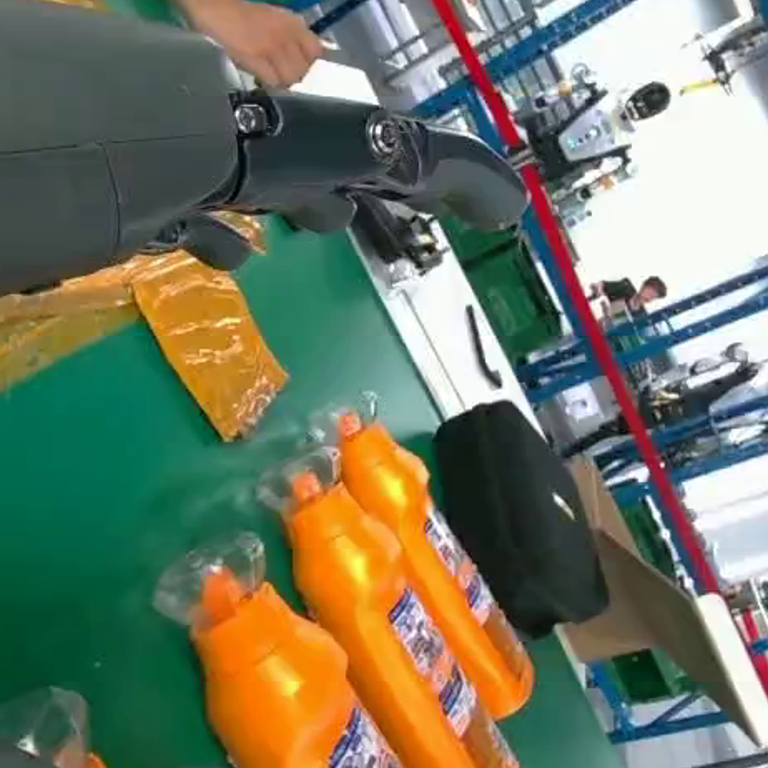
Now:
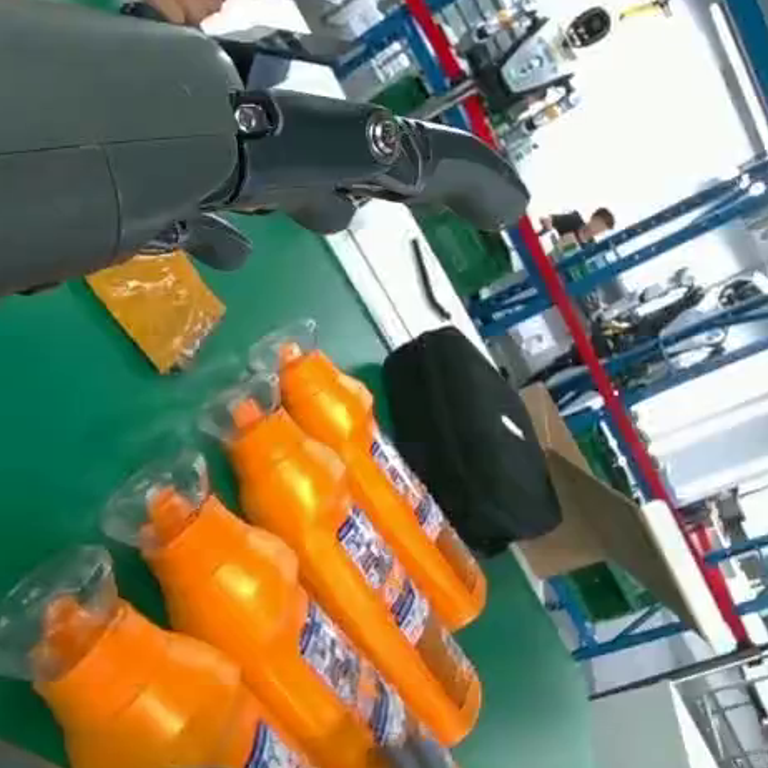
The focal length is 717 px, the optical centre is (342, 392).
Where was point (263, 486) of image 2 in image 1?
[318, 563]
